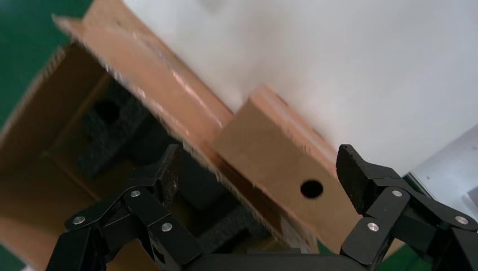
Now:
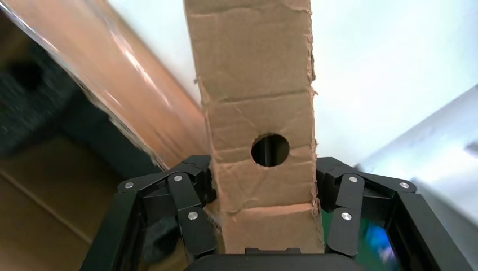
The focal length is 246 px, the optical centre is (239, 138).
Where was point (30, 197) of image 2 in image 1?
hidden
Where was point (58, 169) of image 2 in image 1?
hidden
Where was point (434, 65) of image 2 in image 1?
out of view
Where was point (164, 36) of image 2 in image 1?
[215, 64]
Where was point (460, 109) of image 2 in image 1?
out of view
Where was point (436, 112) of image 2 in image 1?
out of view
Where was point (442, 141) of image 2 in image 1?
out of view
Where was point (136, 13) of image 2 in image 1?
[190, 47]
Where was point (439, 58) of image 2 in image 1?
out of view
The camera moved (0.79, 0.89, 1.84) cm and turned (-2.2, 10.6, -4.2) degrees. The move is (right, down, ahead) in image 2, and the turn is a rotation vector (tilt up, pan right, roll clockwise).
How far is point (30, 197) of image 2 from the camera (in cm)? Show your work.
In image 1: hidden, so can't triangulate
Depth by eye ≈ 36.8 cm
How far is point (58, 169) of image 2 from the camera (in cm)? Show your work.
In image 1: hidden, so can't triangulate
Depth by eye ≈ 42.1 cm
